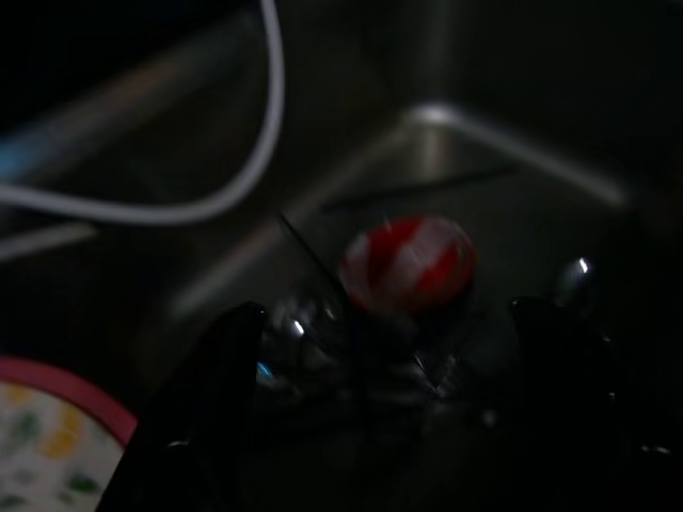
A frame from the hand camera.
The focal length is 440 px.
[request] Quick one: depth of the spot at pixel 408,178? Measure in cm.
[reply] about 45.4 cm
[request] Give me the depth of the spot at pixel 240,73. Measure in cm.
[reply] about 32.8 cm
[request] Estimate how far the spot at pixel 437,282 lies from the spot at pixel 425,267 in the physical scene. Measure in cm.
[reply] about 1.7 cm
[request] closer one? the spot at pixel 275,253 / the spot at pixel 425,267
[reply] the spot at pixel 425,267
[request] What's the z-distance of the spot at pixel 437,282 from the camera? Measure in cm.
[reply] about 33.5 cm
[request] Is the spot at pixel 328,357 further away from the camera than the spot at pixel 417,32?
[reply] nope
